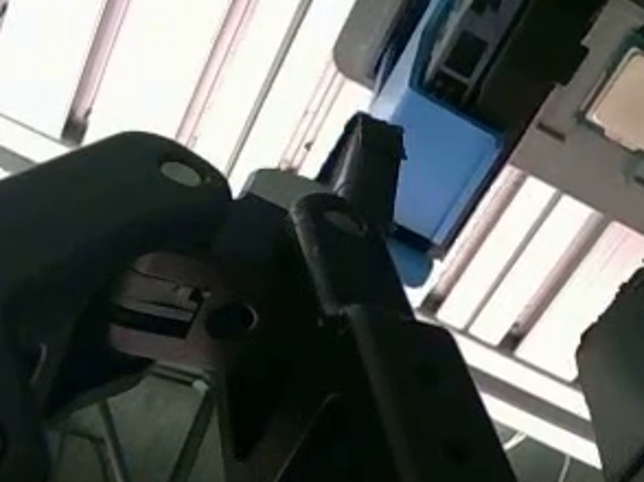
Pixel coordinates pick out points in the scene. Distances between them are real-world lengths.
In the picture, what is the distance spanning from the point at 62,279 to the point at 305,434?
0.029 metres

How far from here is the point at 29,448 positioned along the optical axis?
6.9 cm

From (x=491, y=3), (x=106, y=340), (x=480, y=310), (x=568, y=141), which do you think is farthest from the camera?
(x=480, y=310)

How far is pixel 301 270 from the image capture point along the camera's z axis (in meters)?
0.104

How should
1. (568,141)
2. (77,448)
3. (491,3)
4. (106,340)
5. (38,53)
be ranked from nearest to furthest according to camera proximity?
(106,340) < (491,3) < (568,141) < (38,53) < (77,448)

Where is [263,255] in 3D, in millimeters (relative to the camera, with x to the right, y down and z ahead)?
(-7, 2, 106)

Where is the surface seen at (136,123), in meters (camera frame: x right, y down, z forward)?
(-0.071, -0.045, 0.355)

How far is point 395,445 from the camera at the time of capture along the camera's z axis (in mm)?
77

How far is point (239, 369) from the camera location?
0.107 meters

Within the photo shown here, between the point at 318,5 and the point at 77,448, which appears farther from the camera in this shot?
the point at 77,448

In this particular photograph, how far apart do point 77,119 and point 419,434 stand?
1.007ft

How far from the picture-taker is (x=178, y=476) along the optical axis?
1.292 m

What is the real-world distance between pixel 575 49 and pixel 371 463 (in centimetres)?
10.6

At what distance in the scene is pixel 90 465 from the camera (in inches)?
60.16

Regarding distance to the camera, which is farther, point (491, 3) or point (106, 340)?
point (491, 3)

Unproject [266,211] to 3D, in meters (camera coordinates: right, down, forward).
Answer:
(-0.007, -0.004, 0.113)

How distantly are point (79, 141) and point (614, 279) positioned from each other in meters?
0.225

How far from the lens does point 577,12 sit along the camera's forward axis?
0.155m

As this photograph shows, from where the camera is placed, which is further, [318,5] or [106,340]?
[318,5]

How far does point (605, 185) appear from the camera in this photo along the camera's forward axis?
32.2 centimetres

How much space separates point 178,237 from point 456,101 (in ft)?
0.270

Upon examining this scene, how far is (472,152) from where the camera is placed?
16.7 centimetres

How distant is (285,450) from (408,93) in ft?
0.282
